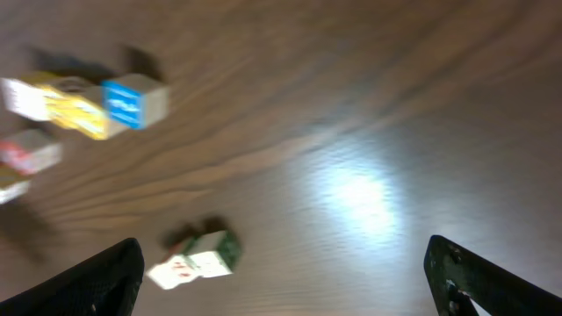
If I tell a helper to swap the blue-marked cube @ (135, 95) with the numeral block @ (30, 150), in which direction would they carry the blue-marked cube @ (135, 95) across the image, right or left? Return JSON.
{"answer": "left"}
If this photo were flipped left-to-right, would the numeral block @ (30, 150) be to the left or right of the blue-marked cube @ (135, 95)? Return JSON.
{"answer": "right"}
